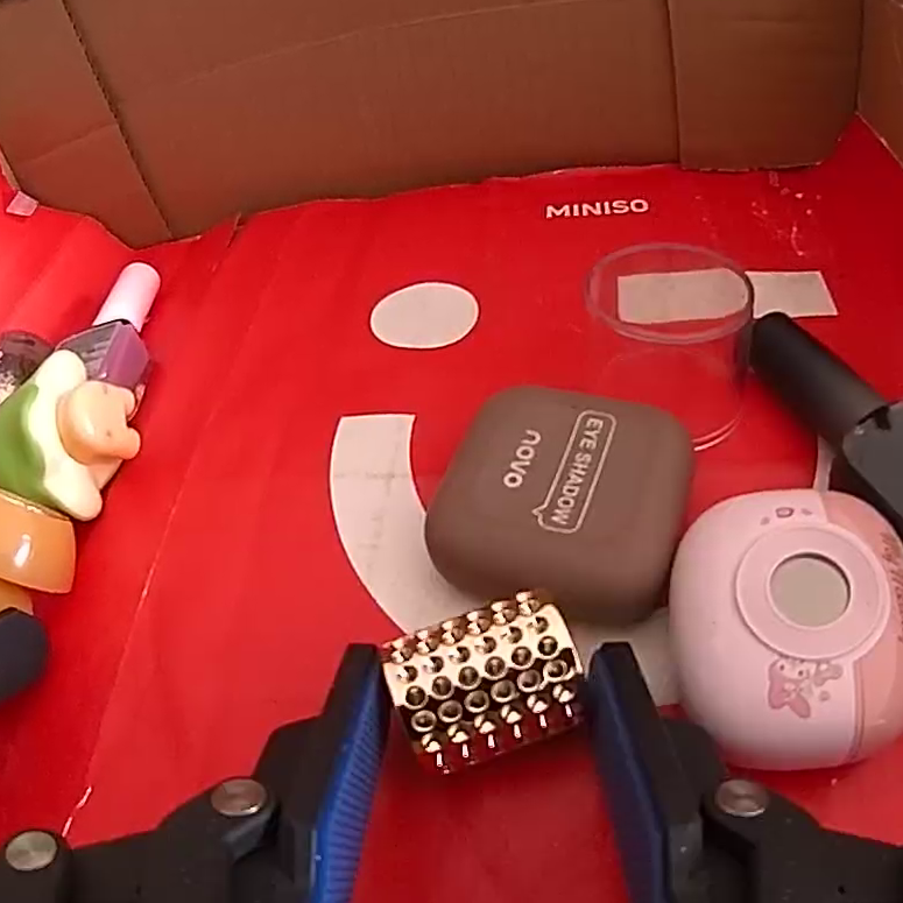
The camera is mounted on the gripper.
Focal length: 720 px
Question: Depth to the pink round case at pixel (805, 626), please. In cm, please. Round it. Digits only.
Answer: 10

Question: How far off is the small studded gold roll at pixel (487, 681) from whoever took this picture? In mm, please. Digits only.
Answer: 111

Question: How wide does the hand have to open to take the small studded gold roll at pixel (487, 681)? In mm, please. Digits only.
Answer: 31

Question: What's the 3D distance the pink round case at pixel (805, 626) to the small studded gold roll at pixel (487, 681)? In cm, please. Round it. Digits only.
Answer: 5

